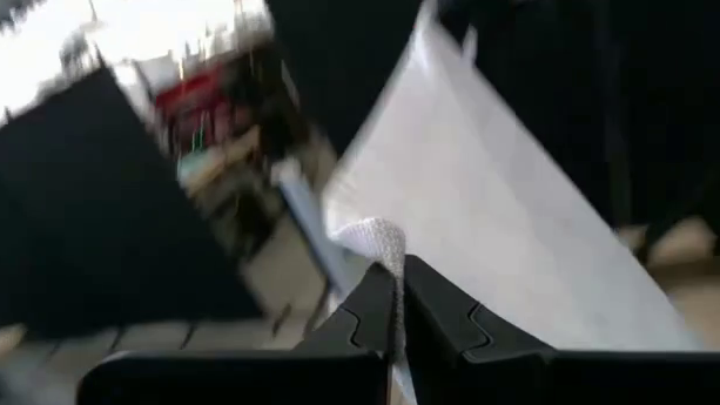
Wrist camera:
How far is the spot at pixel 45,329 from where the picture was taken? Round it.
The photo places the spot at pixel 45,329 at a depth of 293 cm.
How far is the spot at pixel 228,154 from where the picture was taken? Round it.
The photo places the spot at pixel 228,154 at a depth of 382 cm.
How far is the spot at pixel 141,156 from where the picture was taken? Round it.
The photo places the spot at pixel 141,156 at a depth of 188 cm.
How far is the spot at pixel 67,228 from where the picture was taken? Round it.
The photo places the spot at pixel 67,228 at a depth of 225 cm.
